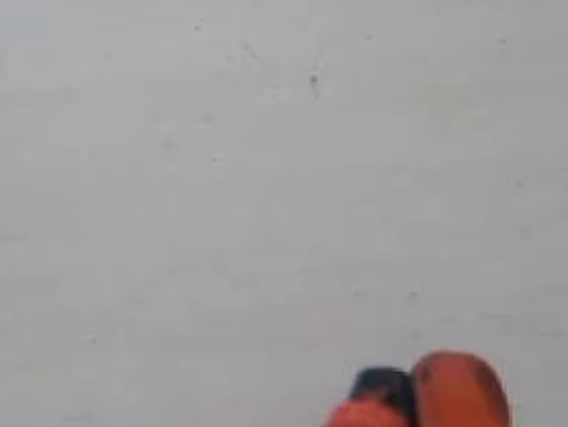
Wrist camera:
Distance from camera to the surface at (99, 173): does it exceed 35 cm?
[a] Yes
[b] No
[a]

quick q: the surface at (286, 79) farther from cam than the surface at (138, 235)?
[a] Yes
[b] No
[a]

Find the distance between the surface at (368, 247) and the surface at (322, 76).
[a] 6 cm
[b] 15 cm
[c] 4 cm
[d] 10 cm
[b]

